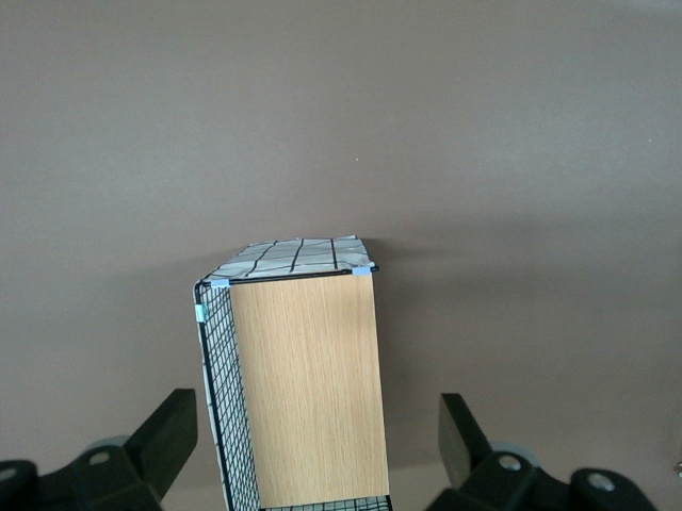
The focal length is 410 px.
(1) I want to know how far point [485, 79] is from the camera. Measure in mm. Answer in JSON.
Solution: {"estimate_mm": 532}
(2) Estimate how far from the lens point [532, 132] is. Measure in mm. Answer in JSON.
Solution: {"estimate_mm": 544}
(3) how far is point [83, 334] from point [62, 440] in real life
Measure in mm. Answer in JSON.
Solution: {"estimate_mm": 165}
(4) Tell me how far into the scene point [398, 181] sits, measured from the camera. Measure in mm. Answer in JSON.
Solution: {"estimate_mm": 550}
